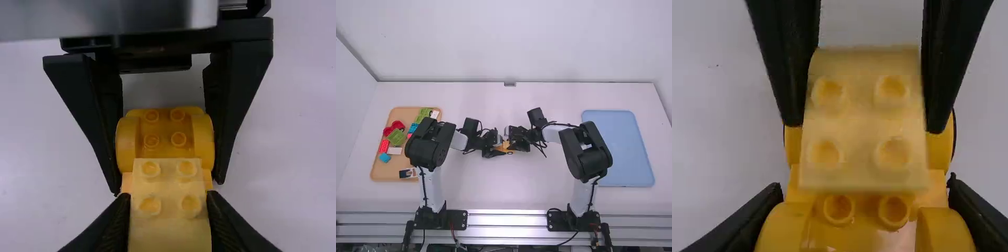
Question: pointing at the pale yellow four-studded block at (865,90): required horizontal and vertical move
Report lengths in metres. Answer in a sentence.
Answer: Correction is 0.000 meters to the left and 0.040 meters up.

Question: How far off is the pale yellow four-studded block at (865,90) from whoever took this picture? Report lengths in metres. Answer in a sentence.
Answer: Its depth is about 0.080 meters.

